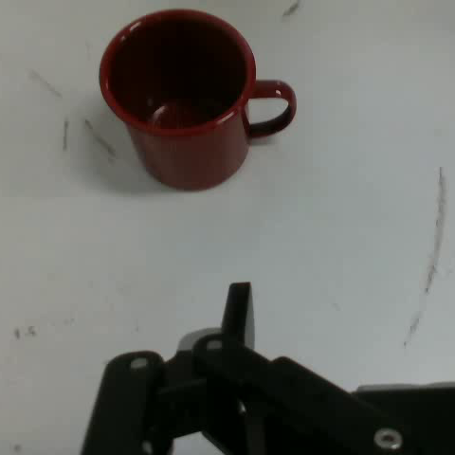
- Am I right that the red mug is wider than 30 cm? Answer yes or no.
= no
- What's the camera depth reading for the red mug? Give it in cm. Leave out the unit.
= 46.6
